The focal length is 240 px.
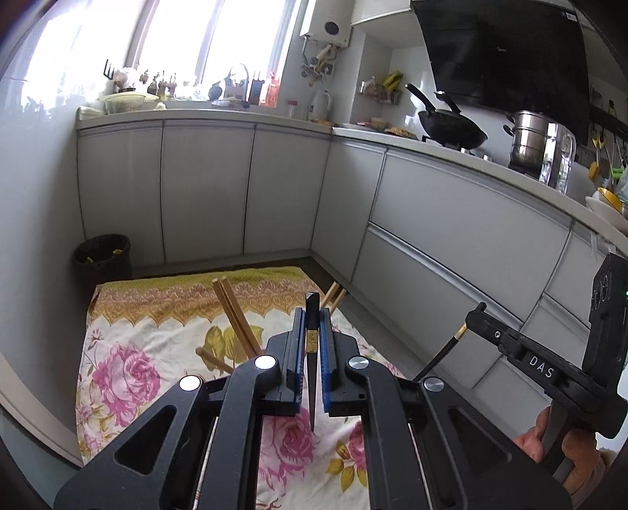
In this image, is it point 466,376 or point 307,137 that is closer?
point 466,376

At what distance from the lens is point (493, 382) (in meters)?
0.555

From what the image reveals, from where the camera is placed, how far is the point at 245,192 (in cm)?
107.0

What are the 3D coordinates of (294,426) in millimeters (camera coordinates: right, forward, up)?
(-31, 319, -272)

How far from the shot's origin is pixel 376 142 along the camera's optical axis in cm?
90.5

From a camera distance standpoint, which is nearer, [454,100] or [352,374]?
[352,374]

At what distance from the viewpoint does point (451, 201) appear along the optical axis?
0.675 meters

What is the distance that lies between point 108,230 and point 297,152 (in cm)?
96.7

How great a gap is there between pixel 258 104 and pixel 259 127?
0.592 m

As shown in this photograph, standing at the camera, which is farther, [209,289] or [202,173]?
[202,173]

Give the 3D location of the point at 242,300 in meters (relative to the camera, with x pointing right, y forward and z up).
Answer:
(-0.176, 0.568, -0.107)

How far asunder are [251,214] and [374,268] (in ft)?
2.073

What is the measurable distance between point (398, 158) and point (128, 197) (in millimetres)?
1109

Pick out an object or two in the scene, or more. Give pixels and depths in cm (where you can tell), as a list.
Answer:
- dark waste bin (102, 257)
- floral cloth (117, 353): 32.3 cm
- black wok (451, 129): 76.9 cm

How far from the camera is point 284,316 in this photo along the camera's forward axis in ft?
1.812

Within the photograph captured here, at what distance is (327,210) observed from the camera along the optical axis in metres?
1.256

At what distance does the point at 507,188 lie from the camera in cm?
50.5

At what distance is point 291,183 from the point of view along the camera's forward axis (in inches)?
46.12
